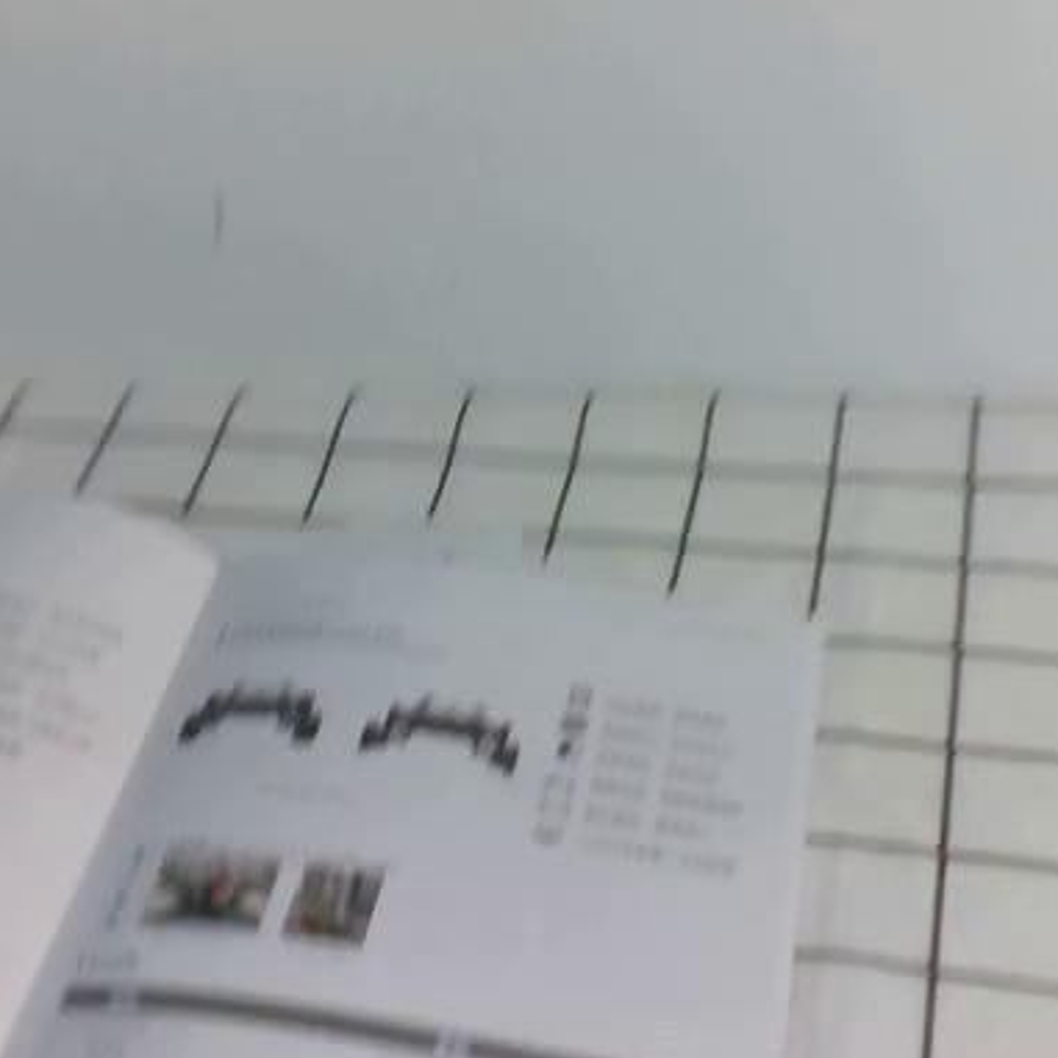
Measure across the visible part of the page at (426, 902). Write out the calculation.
True span ≈ 20.5 cm
Edges: (92, 874), (789, 934)
Span in the image = √((789 - 92)² + (934 - 874)²) = 700 px
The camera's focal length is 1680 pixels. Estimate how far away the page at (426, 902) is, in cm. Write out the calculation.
Depth = focal length · true span / span in the image = 1680 · 20.5 / 700 = 49.2 cm
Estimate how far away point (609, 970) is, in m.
0.465
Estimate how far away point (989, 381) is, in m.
0.603
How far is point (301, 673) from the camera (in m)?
0.547
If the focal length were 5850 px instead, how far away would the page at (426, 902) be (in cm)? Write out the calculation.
Depth = focal length · true span / span in the image = 5850 · 20.5 / 700 = 171.3 cm
